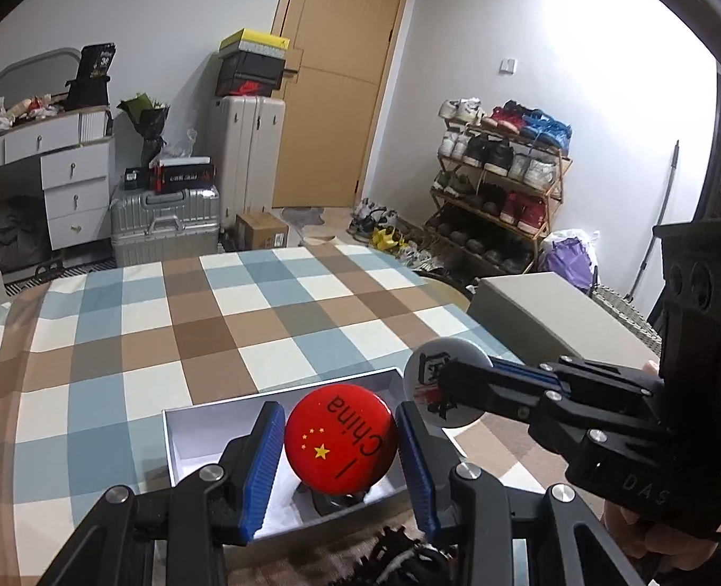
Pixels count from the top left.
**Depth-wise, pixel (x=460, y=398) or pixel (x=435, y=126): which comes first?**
Pixel (x=460, y=398)

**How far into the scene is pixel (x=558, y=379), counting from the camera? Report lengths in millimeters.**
Approximately 128 mm

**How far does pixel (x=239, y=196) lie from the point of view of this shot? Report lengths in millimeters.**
Approximately 1473 mm

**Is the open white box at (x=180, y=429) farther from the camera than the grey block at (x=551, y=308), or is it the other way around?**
The grey block

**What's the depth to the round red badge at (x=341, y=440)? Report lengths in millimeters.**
Approximately 107 mm

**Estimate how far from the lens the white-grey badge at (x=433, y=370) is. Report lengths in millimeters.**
Approximately 146 mm

